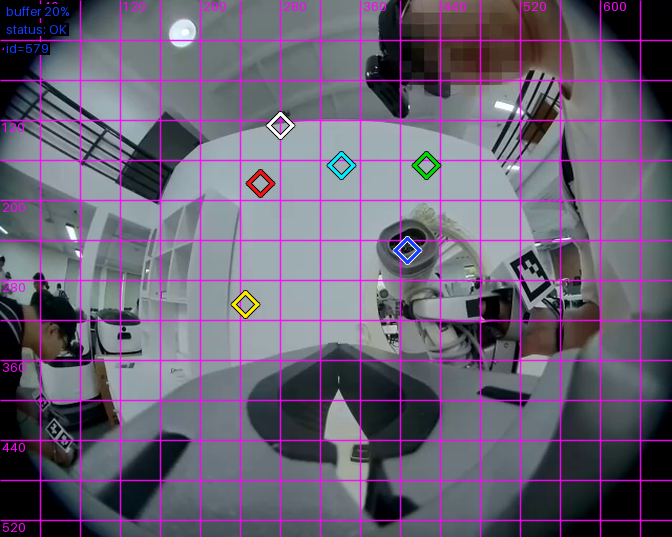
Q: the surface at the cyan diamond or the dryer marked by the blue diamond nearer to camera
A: dryer marked by the blue diamond
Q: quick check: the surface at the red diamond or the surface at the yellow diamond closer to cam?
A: surface at the yellow diamond
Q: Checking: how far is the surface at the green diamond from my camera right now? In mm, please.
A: 699
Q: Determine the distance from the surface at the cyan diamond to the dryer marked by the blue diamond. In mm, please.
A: 879
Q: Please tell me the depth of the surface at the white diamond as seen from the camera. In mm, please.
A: 1118
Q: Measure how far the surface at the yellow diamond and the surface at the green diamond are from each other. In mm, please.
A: 1247
